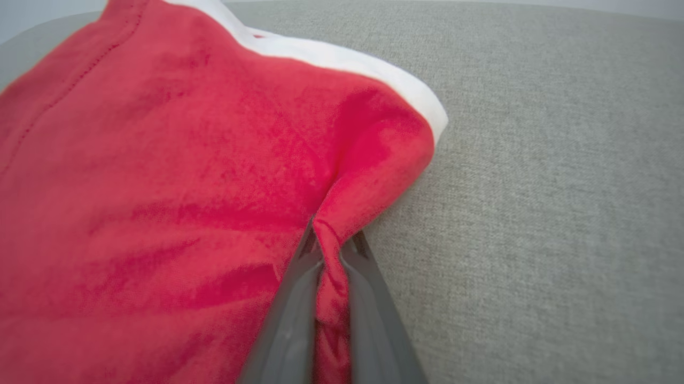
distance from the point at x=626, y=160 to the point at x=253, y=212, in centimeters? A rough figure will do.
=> 16 centimeters
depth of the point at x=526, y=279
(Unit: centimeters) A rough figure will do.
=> 9 centimeters
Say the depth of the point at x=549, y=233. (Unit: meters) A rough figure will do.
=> 0.10 meters
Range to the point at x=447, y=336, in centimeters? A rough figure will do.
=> 9 centimeters
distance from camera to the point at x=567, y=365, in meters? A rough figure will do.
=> 0.08 meters
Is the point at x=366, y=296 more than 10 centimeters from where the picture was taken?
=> No
